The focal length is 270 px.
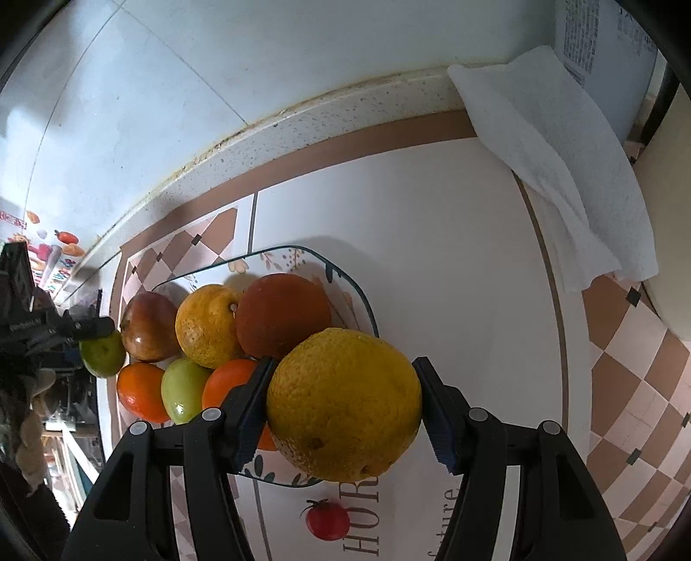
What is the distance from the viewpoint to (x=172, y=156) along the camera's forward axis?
0.221m

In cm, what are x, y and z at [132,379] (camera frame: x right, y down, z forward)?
(-17.2, 7.1, 15.8)

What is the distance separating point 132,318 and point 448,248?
0.829 ft

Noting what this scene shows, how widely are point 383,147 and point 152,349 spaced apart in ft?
0.839

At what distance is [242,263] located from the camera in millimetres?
187

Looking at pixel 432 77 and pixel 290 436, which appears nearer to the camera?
pixel 290 436

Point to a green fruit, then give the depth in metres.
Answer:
(184, 391), 0.144 metres

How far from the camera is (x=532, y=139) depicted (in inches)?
4.93

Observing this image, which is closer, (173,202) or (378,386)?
(378,386)

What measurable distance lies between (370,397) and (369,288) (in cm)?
10.2

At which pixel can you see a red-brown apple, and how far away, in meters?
(147,326), 0.171 meters

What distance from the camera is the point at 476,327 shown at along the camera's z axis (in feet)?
0.478

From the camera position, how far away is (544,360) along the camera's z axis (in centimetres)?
12.4

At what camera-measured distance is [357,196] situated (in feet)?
0.646

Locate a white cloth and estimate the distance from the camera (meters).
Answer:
(557,168), 0.120 meters

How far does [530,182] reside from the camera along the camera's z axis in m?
0.144

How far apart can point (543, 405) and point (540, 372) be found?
0.069 ft

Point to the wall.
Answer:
[302,56]

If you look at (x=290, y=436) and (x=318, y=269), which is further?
(x=318, y=269)

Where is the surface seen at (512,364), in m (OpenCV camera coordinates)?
(0.100, 0.043, 0.132)

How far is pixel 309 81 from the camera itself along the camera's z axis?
16.7 centimetres
